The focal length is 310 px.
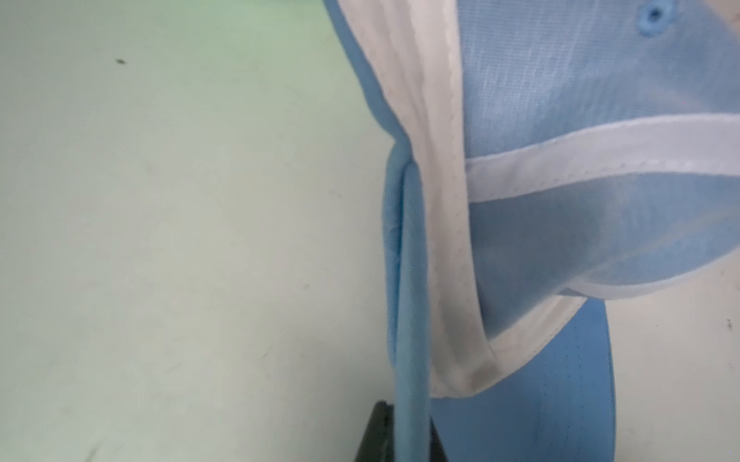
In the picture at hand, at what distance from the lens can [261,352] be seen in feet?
0.435

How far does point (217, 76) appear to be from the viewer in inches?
6.53

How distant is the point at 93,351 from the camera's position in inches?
4.76

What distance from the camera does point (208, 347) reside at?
0.424 feet

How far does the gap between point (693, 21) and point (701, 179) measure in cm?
3.5

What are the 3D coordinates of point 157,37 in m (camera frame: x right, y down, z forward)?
(-0.103, -0.088, 0.164)

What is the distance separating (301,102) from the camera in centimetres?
17.3

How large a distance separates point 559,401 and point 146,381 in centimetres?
18.2

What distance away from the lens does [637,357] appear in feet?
0.590

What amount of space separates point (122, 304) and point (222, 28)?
136 millimetres

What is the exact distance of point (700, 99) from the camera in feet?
0.232

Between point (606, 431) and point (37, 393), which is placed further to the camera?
point (606, 431)

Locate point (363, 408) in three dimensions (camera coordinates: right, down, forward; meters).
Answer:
(-0.002, 0.073, 0.135)

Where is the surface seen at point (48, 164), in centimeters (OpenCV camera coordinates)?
(-12.8, -2.4, 13.6)

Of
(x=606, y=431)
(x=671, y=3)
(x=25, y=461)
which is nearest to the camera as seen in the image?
(x=671, y=3)

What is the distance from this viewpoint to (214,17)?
0.176 metres

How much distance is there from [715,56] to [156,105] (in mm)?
201

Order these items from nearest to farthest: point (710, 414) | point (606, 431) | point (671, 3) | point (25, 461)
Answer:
1. point (671, 3)
2. point (25, 461)
3. point (606, 431)
4. point (710, 414)

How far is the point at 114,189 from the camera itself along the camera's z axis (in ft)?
0.456

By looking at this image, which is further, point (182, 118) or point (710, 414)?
point (710, 414)

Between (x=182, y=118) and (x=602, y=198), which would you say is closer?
(x=602, y=198)

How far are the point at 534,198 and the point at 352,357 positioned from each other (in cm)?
9.9

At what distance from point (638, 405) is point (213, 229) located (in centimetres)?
25.0
